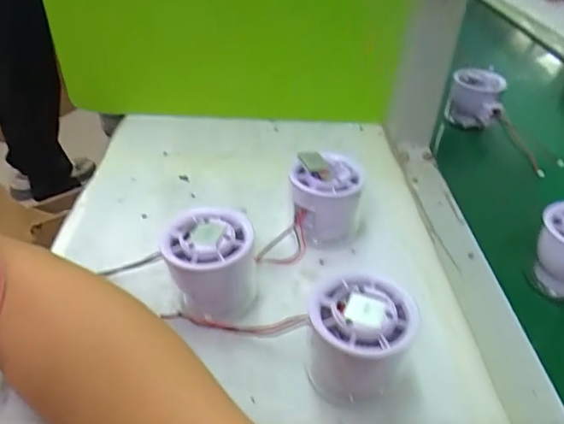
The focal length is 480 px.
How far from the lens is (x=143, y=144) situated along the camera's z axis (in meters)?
0.504

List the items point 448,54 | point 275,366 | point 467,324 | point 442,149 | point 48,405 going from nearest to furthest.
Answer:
point 48,405 < point 275,366 < point 467,324 < point 448,54 < point 442,149

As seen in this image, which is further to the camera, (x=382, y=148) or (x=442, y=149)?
(x=442, y=149)

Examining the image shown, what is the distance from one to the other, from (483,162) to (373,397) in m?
0.424

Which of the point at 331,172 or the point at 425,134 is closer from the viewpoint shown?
the point at 331,172

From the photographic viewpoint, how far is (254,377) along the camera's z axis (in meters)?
0.284

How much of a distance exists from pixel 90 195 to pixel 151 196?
0.183 feet

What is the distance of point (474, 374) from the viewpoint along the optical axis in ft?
0.975

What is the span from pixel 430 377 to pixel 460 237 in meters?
0.153

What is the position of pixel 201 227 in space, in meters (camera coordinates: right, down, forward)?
(-0.052, 0.010, 0.307)

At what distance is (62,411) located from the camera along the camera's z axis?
0.230 m

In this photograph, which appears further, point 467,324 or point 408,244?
point 408,244

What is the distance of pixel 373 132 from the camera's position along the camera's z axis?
0.528m

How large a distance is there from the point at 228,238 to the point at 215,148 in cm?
21.5

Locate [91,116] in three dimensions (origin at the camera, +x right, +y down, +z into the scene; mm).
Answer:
(-835, -417, 2091)

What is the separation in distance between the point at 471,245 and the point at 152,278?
252 millimetres

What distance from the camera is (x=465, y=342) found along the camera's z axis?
1.058 feet

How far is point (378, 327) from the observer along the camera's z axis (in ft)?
0.803

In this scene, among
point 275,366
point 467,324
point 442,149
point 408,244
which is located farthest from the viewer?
point 442,149

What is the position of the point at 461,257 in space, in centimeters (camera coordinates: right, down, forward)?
(14.3, 3.6, 38.1)

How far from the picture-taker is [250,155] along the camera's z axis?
1.594 feet

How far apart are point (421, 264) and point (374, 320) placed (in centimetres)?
13.6

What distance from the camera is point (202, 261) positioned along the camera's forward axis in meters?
0.283
